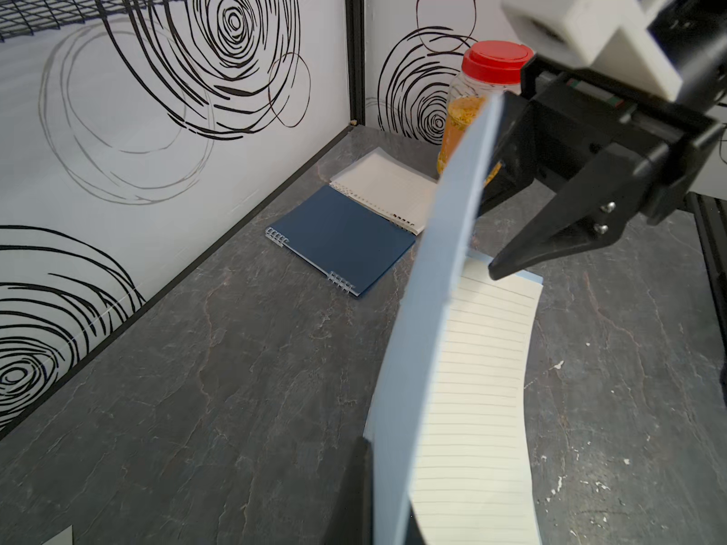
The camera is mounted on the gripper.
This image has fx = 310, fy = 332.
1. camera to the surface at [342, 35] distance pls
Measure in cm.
66.5 centimetres.
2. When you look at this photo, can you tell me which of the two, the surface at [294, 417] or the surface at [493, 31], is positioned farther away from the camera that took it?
The surface at [493, 31].
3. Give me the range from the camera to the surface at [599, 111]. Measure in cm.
15.0 centimetres.
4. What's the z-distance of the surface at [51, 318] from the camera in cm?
37.7 centimetres.
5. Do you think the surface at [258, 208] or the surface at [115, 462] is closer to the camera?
The surface at [115, 462].
